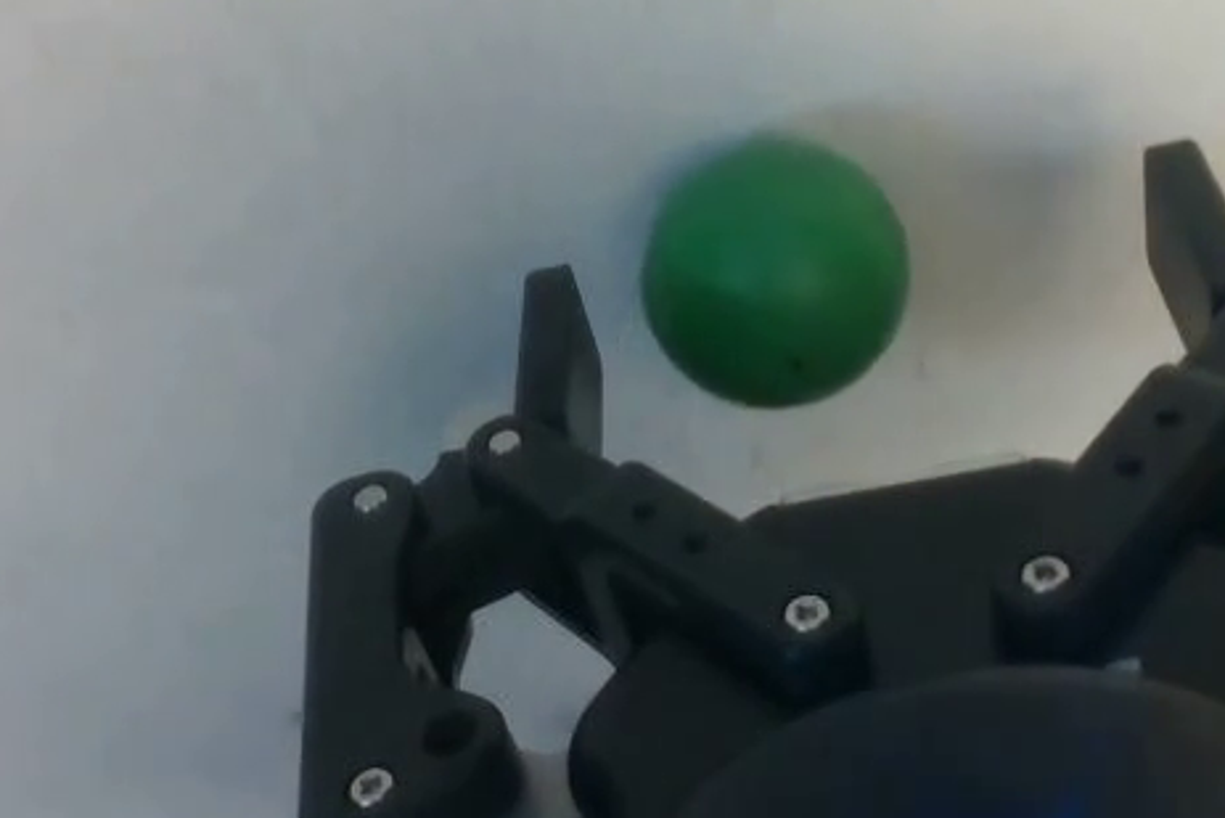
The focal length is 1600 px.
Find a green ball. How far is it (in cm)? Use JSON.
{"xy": [776, 268], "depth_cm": 24.1}
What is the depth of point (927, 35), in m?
0.26
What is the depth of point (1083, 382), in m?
0.30
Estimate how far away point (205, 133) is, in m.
0.27
